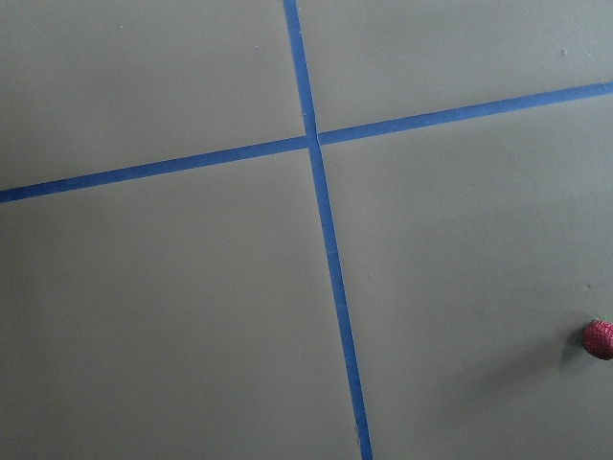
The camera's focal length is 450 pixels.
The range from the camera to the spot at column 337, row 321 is 376 mm.
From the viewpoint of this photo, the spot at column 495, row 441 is 388 mm away.
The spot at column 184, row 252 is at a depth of 371 mm.
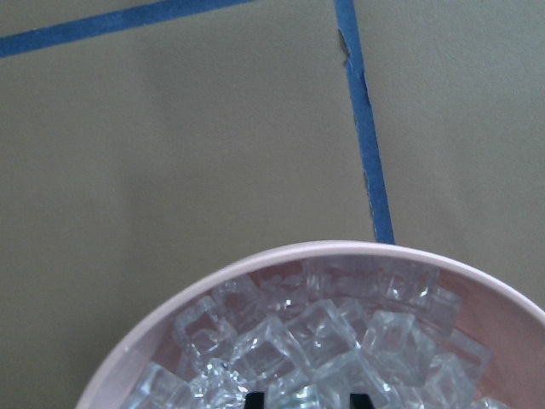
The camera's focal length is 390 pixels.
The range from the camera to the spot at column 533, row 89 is 215 mm.
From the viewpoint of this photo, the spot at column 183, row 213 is 223 mm away.
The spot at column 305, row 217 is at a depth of 223 mm.
